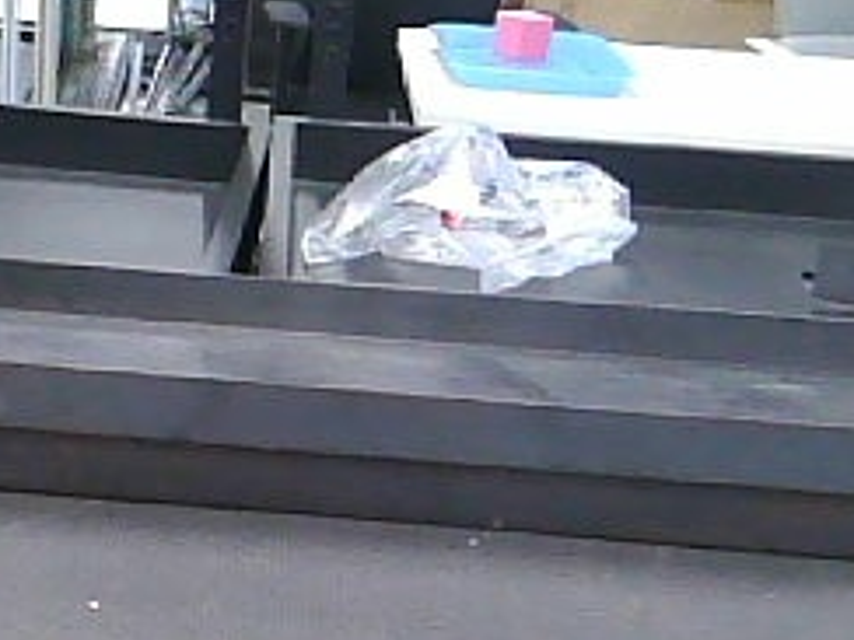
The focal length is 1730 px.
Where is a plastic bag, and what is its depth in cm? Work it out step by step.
Pixel: (449, 201)
Endpoints: (349, 188), (633, 233)
Size in pixels = √((633 - 349)² + (233 - 188)²) = 288 px
Physical size ≈ 27.0 cm
Distance = focal length × physical size / size in pixels = 1730 × 27.0 / 288 = 162.2 cm
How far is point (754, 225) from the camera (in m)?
1.90
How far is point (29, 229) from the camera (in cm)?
160.0
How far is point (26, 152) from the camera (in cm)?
184.2
